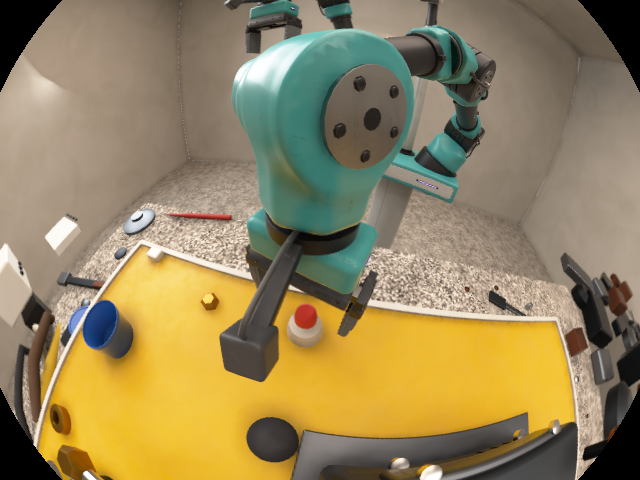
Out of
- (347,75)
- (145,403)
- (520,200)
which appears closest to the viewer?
(347,75)

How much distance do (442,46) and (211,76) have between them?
9.170 ft

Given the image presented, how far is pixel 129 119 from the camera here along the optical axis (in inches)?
53.79

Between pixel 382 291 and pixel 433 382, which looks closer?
pixel 433 382

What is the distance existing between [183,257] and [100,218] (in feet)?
7.42

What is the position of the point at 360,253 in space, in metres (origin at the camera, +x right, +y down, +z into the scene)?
(0.027, 0.009, 0.139)

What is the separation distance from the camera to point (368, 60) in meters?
0.06

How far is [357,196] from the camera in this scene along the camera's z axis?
109 mm

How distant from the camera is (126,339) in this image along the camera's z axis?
20.5 centimetres

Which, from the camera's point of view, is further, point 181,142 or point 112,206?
point 181,142

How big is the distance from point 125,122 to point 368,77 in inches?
107.35

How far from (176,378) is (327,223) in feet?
0.99

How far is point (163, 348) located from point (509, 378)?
585mm

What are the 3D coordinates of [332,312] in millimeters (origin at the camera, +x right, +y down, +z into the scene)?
(20, 114, 319)

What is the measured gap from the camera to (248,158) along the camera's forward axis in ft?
8.21

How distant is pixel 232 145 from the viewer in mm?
2405

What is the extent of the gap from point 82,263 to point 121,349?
82.29 inches

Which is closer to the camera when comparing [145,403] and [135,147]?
[145,403]

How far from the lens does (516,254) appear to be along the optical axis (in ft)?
5.54

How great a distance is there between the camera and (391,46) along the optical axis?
0.06 m

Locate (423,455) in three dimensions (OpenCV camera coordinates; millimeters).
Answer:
(134, 278, 147)

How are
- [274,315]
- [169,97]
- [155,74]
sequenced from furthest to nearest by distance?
[169,97] > [155,74] > [274,315]

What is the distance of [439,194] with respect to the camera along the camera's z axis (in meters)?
0.68
